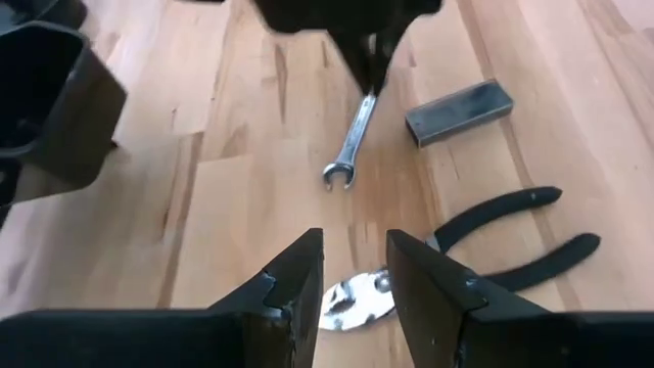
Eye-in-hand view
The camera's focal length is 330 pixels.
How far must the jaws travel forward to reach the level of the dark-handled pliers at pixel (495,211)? Estimated 0.076 m.
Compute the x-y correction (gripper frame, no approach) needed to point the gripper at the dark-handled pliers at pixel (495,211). Move the gripper 0.084 m to the right and 0.021 m down.
